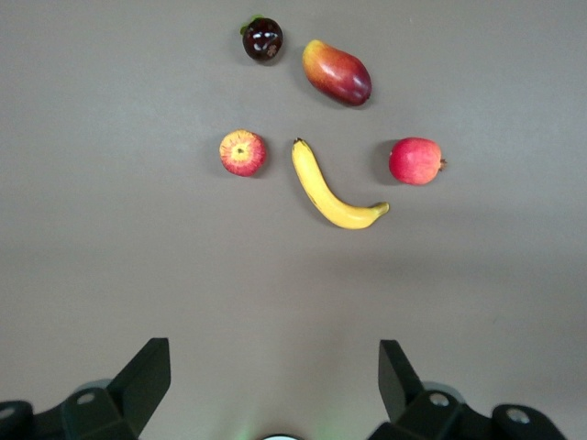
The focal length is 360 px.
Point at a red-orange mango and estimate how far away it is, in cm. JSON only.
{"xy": [337, 72], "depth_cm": 52.3}
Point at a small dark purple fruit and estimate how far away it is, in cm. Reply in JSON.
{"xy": [261, 39], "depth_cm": 52.0}
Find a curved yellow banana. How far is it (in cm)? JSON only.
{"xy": [323, 195], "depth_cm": 57.3}
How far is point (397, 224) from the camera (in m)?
0.620
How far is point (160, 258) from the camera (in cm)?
63.0
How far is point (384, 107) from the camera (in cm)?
58.3
